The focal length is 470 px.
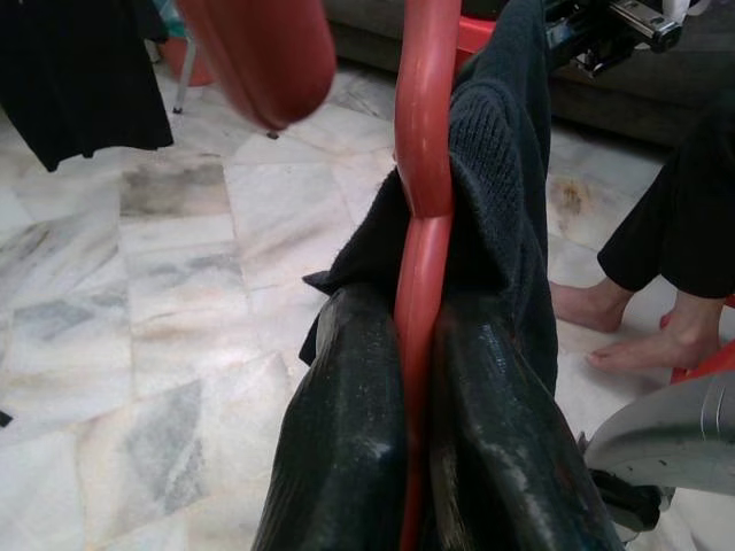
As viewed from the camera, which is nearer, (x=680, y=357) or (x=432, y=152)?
(x=432, y=152)

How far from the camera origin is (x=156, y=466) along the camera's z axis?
33.86 inches

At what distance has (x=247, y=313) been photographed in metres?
1.077

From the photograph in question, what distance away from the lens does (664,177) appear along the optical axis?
768 mm

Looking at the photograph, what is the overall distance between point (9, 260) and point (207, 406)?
728 mm

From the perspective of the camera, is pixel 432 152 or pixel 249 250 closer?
pixel 432 152

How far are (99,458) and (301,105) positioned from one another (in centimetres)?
102.6

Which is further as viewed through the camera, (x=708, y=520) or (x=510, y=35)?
(x=708, y=520)

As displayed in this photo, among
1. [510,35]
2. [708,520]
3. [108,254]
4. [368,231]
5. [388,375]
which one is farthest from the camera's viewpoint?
[108,254]

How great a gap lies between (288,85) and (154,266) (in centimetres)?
123.4

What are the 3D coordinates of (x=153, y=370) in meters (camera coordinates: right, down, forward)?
(-0.473, 0.211, 0.985)

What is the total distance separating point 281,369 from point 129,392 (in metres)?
0.318

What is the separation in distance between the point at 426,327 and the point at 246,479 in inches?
35.09

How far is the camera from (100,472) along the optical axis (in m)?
0.854

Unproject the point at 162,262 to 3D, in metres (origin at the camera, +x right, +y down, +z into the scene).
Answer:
(-0.541, -0.025, 1.179)

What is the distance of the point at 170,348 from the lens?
3.344 feet

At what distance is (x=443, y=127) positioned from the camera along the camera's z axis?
0.070 metres

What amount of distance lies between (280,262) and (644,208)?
807 millimetres

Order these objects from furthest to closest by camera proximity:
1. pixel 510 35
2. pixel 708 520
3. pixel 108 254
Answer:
pixel 108 254, pixel 708 520, pixel 510 35

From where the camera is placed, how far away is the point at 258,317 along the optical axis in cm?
107.0

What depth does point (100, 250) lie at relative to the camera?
3.959ft

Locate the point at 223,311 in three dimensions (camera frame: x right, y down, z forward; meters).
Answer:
(-0.351, 0.092, 1.080)

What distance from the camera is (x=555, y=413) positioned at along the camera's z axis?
2.37 inches
